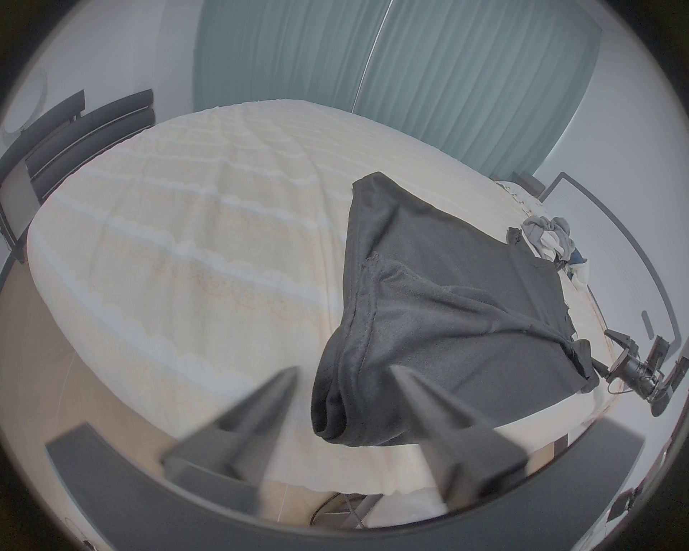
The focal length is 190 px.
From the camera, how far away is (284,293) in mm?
132

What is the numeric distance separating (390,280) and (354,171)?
22.5 centimetres

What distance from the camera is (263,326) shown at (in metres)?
0.114

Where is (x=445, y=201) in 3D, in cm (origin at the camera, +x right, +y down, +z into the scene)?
(21.1, -15.6, 34.4)

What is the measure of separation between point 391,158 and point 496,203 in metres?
0.482

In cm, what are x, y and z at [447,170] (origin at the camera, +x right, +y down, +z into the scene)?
(38.6, -39.4, 58.5)

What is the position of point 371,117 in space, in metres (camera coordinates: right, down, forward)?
(0.217, -1.234, 1.179)

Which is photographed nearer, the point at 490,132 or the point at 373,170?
the point at 373,170

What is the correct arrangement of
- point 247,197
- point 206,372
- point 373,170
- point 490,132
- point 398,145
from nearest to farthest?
1. point 206,372
2. point 247,197
3. point 373,170
4. point 398,145
5. point 490,132

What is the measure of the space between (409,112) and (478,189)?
1022 mm

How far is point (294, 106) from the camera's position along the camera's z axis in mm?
668

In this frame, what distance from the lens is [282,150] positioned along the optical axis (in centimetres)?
27.1

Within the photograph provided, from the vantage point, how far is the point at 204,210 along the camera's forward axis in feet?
0.501

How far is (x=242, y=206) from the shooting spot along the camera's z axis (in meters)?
0.171

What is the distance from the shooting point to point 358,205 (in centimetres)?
20.8

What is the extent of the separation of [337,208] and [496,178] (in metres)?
2.002

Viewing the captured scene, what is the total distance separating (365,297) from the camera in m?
0.143

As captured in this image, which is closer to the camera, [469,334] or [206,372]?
[206,372]

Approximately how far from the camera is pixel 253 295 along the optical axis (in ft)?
0.406

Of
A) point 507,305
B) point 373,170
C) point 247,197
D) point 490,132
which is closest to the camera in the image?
point 247,197

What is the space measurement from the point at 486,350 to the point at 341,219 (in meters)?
0.209

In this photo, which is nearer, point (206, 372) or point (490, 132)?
point (206, 372)

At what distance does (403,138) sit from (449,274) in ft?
2.877
